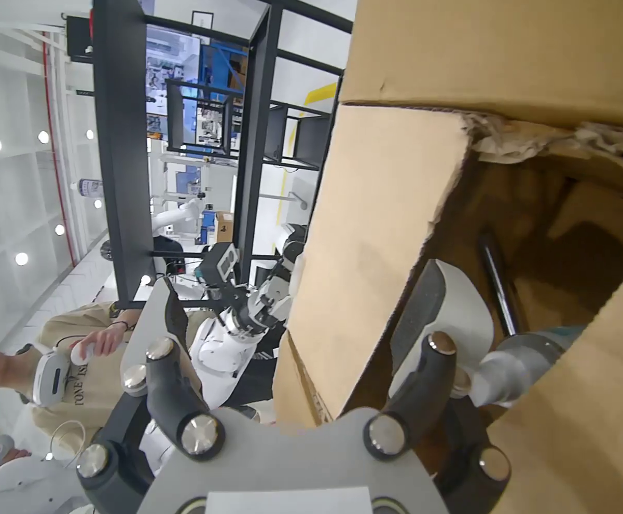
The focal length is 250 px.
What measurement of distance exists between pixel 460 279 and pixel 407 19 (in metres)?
0.12

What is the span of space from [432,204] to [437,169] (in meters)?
0.01

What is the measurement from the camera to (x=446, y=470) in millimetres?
71

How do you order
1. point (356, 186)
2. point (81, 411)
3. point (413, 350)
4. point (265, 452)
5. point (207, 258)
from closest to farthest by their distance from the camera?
1. point (265, 452)
2. point (413, 350)
3. point (356, 186)
4. point (207, 258)
5. point (81, 411)

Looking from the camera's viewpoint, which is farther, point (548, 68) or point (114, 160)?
point (114, 160)

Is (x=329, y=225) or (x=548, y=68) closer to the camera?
(x=548, y=68)

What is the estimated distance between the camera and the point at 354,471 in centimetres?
5.2

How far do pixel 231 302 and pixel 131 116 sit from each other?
565mm

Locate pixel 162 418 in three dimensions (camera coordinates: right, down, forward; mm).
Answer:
(-38, 41, 61)

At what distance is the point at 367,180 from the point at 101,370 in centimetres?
96.1

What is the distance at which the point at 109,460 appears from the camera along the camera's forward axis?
6.0 centimetres

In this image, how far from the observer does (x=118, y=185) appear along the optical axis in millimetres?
537

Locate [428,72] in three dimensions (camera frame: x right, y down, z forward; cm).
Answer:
(4.9, -7.6, 10.0)

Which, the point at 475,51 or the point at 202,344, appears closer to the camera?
the point at 475,51

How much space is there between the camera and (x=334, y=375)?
20.2cm

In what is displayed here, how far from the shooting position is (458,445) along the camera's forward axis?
7.4 cm

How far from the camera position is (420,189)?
0.372 feet

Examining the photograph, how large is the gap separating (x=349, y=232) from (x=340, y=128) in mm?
75

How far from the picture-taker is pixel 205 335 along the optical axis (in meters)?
0.46

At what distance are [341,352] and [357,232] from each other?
92 millimetres

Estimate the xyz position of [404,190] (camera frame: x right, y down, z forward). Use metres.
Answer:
(0.045, -0.031, 0.122)

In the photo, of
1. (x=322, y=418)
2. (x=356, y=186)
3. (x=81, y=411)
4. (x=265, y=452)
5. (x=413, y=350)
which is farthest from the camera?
(x=81, y=411)

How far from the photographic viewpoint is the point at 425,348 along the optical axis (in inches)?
2.83
